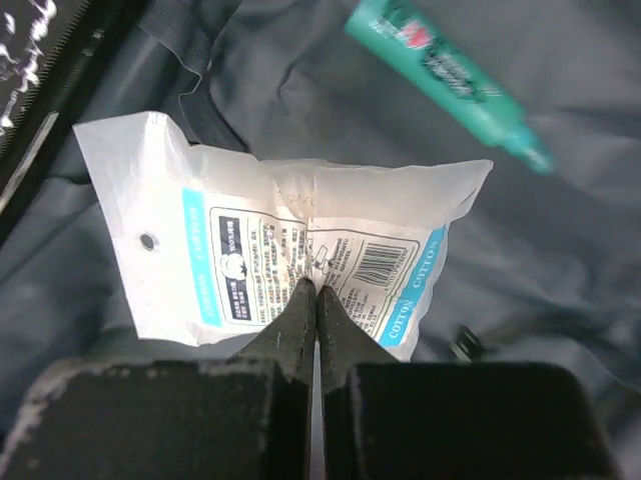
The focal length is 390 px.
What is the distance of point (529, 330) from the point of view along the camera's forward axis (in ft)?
0.944

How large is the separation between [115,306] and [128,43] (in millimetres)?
194

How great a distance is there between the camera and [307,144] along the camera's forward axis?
0.866 ft

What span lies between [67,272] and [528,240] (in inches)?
12.79

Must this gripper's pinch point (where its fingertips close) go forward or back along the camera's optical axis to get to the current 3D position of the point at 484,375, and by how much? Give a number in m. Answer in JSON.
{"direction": "back", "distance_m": 0.116}

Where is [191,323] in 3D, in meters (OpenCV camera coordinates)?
(-0.058, 0.034, 0.170)

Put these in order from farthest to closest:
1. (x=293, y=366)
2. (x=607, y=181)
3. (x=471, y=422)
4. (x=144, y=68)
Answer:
(x=607, y=181) → (x=144, y=68) → (x=293, y=366) → (x=471, y=422)

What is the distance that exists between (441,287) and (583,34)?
0.178 metres

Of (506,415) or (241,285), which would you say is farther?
(241,285)

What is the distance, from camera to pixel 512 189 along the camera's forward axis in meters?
0.287

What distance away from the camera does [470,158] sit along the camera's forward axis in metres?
0.281

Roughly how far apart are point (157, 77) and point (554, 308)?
1.008 feet

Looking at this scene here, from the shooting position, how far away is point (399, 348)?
157mm

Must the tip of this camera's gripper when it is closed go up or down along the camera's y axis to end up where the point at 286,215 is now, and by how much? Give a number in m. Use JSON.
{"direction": "up", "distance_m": 0.029}

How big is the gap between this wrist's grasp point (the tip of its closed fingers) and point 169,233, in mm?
63

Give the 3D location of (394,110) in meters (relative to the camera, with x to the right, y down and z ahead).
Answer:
(0.048, -0.092, 0.270)

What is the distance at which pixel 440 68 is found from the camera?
25.5 centimetres

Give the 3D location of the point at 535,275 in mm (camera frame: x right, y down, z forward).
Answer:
(157, 23, 291)

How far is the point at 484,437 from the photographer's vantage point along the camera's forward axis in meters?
0.030

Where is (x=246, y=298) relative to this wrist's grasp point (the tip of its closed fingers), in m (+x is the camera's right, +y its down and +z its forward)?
(-0.029, 0.002, 0.007)

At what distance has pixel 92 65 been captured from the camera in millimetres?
175

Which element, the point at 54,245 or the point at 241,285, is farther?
the point at 54,245

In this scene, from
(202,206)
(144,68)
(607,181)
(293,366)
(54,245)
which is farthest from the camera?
(607,181)

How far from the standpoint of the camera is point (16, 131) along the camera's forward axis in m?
0.173

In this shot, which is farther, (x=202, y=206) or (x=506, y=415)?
(x=202, y=206)

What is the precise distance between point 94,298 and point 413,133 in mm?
256

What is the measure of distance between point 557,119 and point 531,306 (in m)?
0.133
